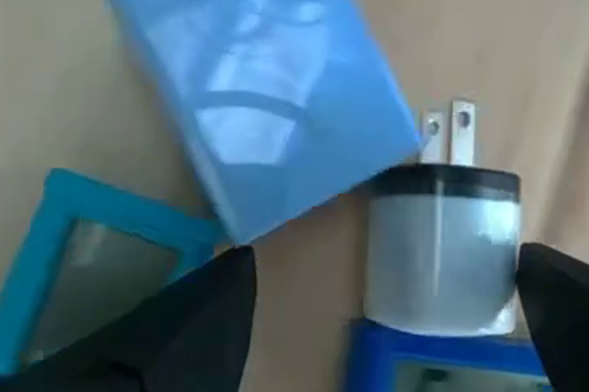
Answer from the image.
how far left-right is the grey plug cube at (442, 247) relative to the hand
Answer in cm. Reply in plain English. For the grey plug cube at (442, 247): 1 centimeter to the right.
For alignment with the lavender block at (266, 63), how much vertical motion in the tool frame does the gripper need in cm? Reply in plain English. Approximately 4 centimeters up.
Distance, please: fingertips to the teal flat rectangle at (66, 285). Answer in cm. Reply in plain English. That's about 7 centimeters.
